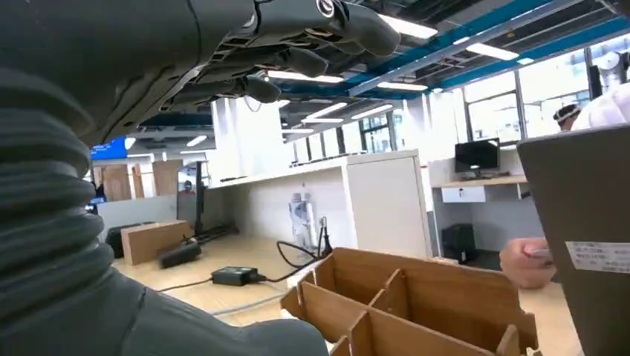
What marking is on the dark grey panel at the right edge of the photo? A white label with printed text
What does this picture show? A dark robotic hand and arm reach over a desk with a divided brown box, cables and a power adapter in a bright, open workspace.
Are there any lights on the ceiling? Yes, several are lit.
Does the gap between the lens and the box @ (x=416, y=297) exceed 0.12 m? yep
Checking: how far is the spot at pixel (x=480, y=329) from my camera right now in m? 0.244
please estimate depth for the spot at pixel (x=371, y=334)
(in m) 0.264
